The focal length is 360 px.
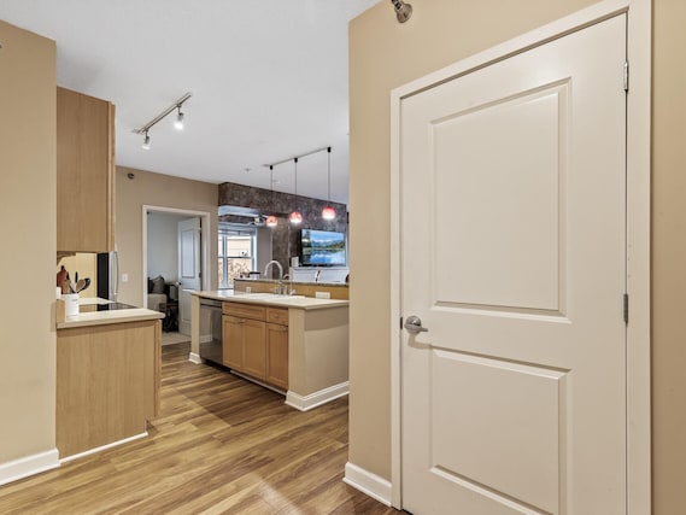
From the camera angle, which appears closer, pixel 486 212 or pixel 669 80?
pixel 669 80

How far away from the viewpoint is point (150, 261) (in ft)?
25.8

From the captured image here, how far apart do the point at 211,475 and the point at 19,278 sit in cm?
155

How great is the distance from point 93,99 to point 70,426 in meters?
2.07

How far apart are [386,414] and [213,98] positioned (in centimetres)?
271

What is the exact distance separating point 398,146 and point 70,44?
2163 millimetres

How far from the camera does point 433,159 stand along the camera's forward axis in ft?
5.36

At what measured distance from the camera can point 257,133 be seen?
3.82m

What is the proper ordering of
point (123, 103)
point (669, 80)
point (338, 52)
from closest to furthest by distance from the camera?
point (669, 80), point (338, 52), point (123, 103)

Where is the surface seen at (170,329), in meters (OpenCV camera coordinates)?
(-3.22, 1.35, 6.85)

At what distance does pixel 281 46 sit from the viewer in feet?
7.48

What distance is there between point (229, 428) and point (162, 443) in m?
0.44

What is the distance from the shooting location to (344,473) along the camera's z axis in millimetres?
2094

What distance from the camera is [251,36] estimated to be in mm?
2184

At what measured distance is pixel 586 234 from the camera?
1.24m

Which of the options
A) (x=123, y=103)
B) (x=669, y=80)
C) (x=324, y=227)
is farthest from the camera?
(x=324, y=227)

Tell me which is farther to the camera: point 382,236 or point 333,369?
point 333,369

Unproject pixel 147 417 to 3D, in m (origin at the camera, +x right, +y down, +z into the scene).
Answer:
(-1.37, 1.12, 2.56)

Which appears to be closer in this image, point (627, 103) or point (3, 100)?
point (627, 103)

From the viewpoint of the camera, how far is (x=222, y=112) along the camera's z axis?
3.29m

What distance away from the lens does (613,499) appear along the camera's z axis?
119 cm

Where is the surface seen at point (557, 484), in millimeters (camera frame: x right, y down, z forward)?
(772, 816, 1305)

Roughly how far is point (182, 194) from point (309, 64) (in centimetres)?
388
